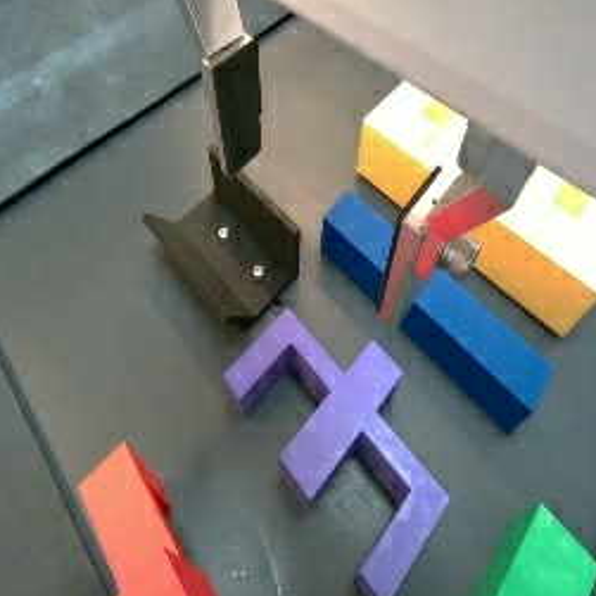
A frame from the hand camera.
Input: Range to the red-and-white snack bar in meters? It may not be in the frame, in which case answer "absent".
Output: absent
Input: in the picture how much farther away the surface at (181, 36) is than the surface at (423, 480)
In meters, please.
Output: The gap is 0.227 metres.
